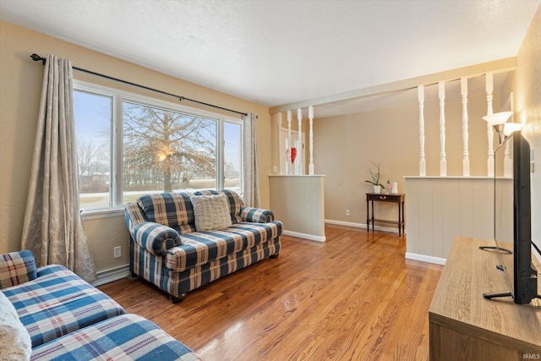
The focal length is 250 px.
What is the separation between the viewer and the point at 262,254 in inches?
120

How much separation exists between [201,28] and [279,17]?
2.27 ft

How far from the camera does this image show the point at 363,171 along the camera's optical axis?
5105mm

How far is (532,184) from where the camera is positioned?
2.03 metres

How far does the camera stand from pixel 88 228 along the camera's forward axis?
2.50 meters

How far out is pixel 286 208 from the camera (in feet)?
15.0

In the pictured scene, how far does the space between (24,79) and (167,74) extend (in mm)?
1394

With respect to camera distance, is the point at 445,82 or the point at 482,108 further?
the point at 482,108

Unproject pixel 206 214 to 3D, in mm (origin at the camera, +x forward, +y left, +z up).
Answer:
(3023, 781, -414)

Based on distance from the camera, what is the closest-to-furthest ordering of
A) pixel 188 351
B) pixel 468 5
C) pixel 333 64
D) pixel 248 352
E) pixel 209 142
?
pixel 188 351
pixel 248 352
pixel 468 5
pixel 333 64
pixel 209 142

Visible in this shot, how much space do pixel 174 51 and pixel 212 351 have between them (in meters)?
2.70

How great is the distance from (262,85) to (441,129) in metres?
2.45

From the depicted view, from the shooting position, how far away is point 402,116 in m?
4.64

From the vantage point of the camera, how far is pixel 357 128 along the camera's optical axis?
516cm

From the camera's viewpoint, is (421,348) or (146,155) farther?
(146,155)

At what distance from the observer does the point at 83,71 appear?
2453mm

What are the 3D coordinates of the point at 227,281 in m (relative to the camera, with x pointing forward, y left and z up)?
(2.58, 0.45, -1.06)

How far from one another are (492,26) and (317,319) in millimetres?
2930

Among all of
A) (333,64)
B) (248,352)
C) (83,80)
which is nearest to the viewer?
(248,352)

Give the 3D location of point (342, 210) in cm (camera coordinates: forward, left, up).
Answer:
(538, -157, -64)

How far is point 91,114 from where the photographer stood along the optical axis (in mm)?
2619

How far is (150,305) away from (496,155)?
2774 millimetres

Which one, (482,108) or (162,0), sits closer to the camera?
(162,0)
